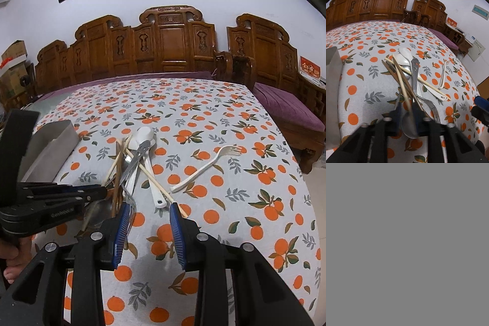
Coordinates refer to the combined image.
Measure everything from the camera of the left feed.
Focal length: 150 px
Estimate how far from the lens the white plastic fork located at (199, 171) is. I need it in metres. Roughly 0.235 metres.
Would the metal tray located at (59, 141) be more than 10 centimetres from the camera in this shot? Yes.
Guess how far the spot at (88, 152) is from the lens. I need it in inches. I'd say 11.5 inches.
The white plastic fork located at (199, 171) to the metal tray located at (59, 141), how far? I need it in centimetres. That's roughly 26.9 centimetres.
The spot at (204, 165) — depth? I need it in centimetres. It's about 24.4 centimetres away.
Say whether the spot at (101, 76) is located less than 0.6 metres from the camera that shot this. No.
